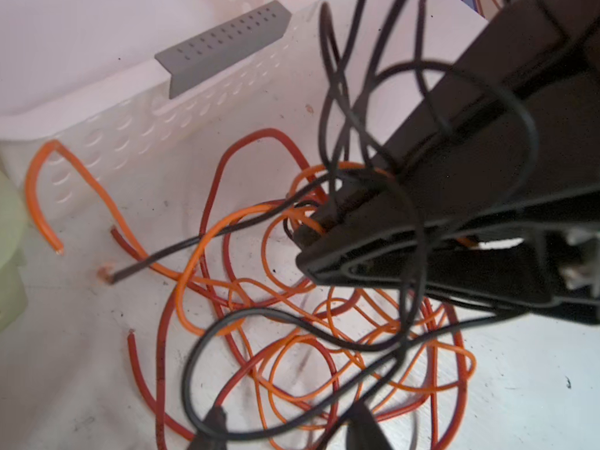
[request] what depth is pixel (142, 108) at
[a] 166 millimeters
[b] 279 millimeters
[c] 469 millimeters
[reply] a
[request] Estimate depth: pixel (171, 115).
[a] 193 millimeters
[b] 419 millimeters
[reply] a
[request] What's the z-distance of pixel (156, 105) from the camera?
[a] 273 millimeters
[b] 170 millimeters
[reply] b
